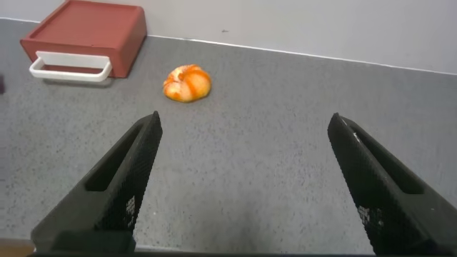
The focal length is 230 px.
the handle located at [97, 61] long side (mm) ... 156
camera range to the handle located at [97, 61] (mm) ... 496
